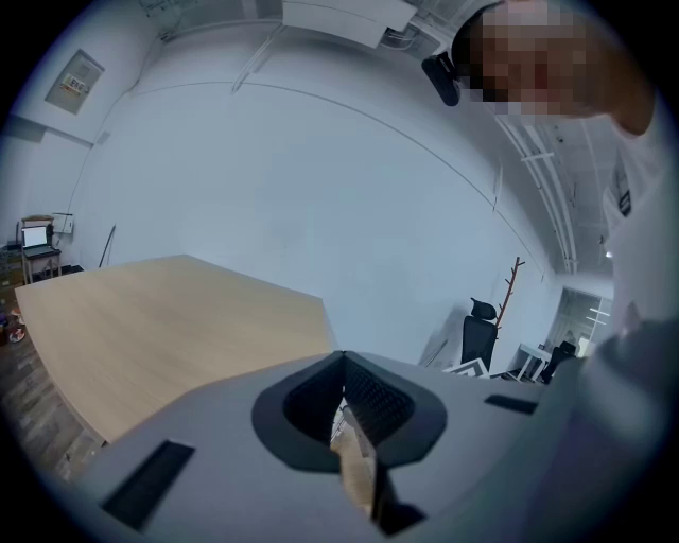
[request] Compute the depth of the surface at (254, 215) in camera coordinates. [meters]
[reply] 0.873 m
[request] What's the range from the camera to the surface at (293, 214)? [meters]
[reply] 0.919 m
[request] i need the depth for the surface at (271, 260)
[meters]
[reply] 0.938 m
